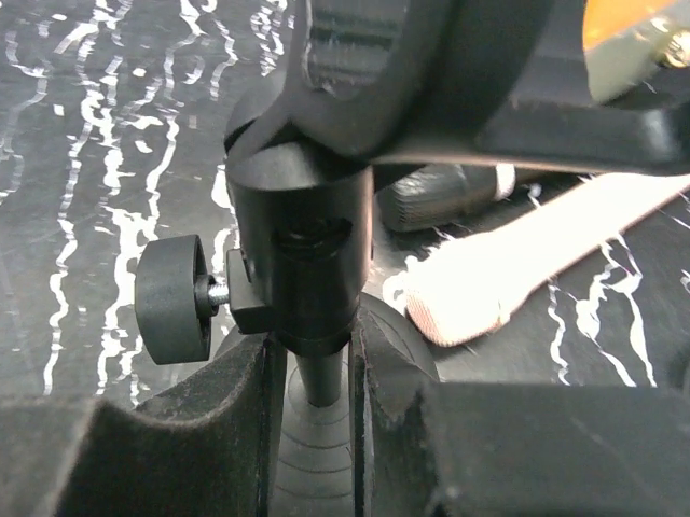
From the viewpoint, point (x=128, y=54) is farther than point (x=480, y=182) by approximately 86 mm.
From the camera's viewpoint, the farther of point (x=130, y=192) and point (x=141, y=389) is point (x=130, y=192).
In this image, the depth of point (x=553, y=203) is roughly 265 mm.
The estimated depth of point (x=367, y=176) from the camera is 77 mm.
